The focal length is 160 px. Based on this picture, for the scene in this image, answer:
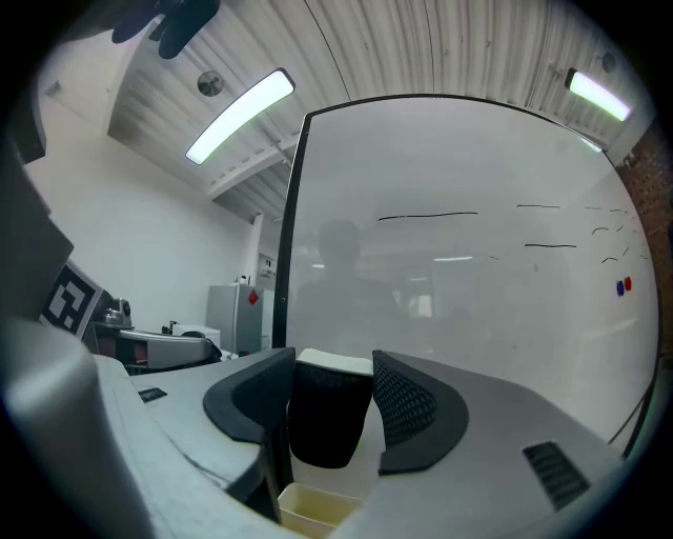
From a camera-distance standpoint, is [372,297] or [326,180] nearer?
[372,297]

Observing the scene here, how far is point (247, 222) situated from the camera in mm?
2738

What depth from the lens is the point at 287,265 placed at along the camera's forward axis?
20.3 cm

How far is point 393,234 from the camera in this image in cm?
17.9

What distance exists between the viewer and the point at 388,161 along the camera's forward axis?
0.690 ft

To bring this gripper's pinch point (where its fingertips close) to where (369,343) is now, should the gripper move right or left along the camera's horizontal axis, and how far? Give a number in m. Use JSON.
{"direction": "right", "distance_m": 0.040}

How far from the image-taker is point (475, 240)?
15.0 cm

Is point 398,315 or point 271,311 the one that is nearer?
point 398,315

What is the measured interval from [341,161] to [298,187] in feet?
0.273

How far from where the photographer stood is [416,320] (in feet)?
0.485

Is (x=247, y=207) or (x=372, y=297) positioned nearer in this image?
(x=372, y=297)

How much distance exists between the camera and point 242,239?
2.609m

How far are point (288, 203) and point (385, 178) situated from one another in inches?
5.87

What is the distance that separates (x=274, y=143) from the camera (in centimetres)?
132.2

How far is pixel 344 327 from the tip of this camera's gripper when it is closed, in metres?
0.062

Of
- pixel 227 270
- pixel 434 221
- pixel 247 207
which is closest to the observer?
pixel 434 221

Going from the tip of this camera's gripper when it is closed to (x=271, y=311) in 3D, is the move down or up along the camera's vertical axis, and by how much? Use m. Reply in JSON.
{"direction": "down", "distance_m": 0.766}

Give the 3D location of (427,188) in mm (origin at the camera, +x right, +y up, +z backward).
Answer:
(119, 104, -182)

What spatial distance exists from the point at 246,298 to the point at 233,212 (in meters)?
1.641

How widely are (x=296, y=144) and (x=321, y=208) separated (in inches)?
67.80

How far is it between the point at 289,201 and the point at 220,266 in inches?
102.75

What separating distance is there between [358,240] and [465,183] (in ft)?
0.569

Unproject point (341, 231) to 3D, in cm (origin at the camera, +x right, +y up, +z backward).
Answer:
(0.5, 4.6, -19.8)

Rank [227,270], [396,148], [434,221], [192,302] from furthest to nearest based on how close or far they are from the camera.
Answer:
[227,270] > [192,302] > [396,148] > [434,221]

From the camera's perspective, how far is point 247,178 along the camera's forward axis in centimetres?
205.2

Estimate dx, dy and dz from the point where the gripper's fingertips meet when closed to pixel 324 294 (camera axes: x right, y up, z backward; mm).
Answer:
(-8, 23, -75)

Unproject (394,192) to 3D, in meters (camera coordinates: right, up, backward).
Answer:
(0.076, 0.100, -0.193)
